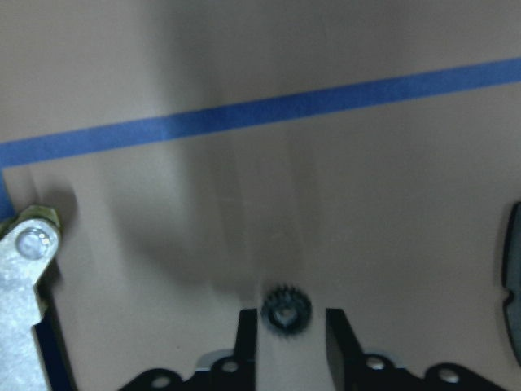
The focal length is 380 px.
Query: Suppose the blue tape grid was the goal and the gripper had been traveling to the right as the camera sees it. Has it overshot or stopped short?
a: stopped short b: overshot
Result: b
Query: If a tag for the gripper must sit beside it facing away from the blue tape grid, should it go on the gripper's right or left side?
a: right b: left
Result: a
